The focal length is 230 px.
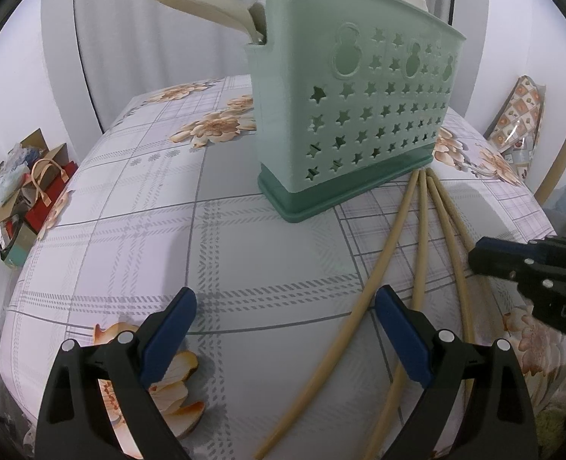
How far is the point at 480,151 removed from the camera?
0.780 feet

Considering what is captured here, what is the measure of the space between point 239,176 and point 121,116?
0.361 meters

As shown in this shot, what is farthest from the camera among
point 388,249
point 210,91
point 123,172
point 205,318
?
point 210,91

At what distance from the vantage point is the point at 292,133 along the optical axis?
0.354 ft

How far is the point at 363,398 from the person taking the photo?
84 mm

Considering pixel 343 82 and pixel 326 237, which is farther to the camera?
pixel 326 237

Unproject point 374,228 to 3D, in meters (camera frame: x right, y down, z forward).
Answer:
(0.063, -0.001, 0.150)

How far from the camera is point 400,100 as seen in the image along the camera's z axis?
0.124m

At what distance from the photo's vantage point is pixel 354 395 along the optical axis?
0.282 ft

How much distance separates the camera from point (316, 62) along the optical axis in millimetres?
82

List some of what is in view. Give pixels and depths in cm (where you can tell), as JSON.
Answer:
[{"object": "pale spoon", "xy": [206, 4]}, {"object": "mint-green star-pierced utensil holder", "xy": [360, 136], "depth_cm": 13.2}, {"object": "wooden chair", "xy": [565, 155]}, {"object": "patterned bag", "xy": [516, 110]}]

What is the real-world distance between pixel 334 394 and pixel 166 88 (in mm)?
600

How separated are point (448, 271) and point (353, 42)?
0.148 m

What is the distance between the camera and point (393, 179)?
0.607 ft

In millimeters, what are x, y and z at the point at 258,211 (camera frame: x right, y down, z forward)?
(-17, -13, 161)

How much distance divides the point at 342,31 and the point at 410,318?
12.8 centimetres

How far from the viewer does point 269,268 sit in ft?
0.434

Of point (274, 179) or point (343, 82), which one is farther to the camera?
point (274, 179)
